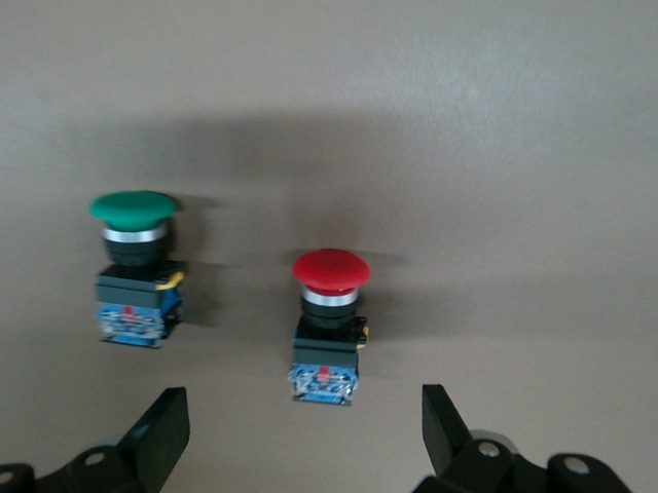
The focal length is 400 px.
Prompt: Loading items starting from the right side of the image, is the red button at column 330, row 272 loaded after or before the green button at column 126, row 211?
Response: before

Prompt: Should the camera swing left or right to carry the green button at column 126, row 211 away from the centre of the view?
Response: right

